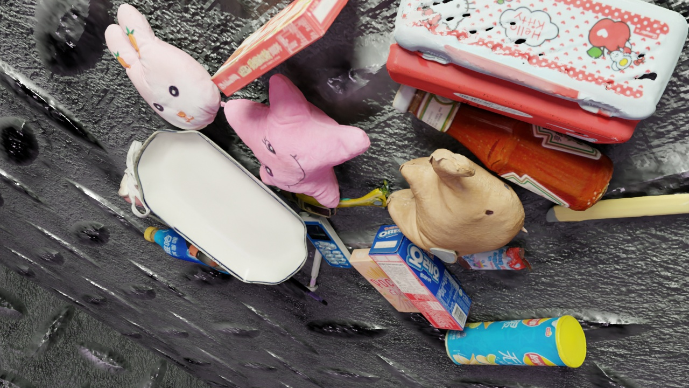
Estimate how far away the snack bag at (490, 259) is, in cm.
65.2
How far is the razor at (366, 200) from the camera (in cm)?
65.0
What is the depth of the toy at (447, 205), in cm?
51.7
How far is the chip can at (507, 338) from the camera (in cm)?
77.4
